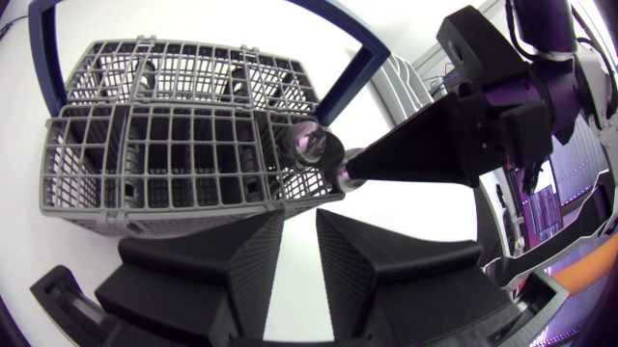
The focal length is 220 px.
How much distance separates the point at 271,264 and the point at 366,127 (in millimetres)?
393

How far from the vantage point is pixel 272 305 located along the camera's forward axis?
0.660ft

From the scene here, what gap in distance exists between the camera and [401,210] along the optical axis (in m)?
0.375

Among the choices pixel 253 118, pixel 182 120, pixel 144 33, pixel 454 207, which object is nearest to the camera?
pixel 182 120

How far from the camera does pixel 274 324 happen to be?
190 mm

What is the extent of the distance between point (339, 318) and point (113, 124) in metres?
0.162

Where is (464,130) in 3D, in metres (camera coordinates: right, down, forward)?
(0.082, -0.013, 0.086)

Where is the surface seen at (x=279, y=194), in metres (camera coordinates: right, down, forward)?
(-0.014, 0.025, 0.147)

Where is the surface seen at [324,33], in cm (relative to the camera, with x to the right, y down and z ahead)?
(7.3, -36.4, 56.5)

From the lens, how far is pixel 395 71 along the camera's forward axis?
1.817ft

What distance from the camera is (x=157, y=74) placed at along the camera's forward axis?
12.6cm

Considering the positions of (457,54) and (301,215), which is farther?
(301,215)

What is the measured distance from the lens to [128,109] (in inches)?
4.20

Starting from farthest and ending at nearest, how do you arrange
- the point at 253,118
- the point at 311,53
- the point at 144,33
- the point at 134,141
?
the point at 311,53 → the point at 144,33 → the point at 253,118 → the point at 134,141

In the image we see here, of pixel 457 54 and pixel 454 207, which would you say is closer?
pixel 457 54

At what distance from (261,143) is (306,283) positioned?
0.604ft

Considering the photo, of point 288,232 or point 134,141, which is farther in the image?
point 288,232

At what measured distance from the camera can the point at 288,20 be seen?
499 mm

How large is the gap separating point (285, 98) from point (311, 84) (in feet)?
0.130

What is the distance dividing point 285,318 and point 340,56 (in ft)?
1.887

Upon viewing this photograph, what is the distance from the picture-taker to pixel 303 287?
22.8 centimetres

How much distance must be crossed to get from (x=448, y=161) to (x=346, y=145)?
277 mm

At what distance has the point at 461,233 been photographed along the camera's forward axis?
0.478m
